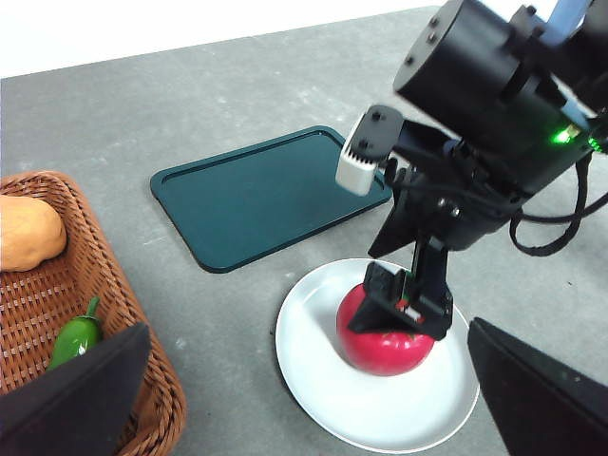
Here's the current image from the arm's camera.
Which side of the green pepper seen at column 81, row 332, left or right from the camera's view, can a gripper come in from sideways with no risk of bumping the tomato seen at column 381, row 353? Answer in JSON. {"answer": "left"}
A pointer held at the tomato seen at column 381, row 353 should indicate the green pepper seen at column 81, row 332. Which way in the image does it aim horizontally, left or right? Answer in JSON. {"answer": "left"}
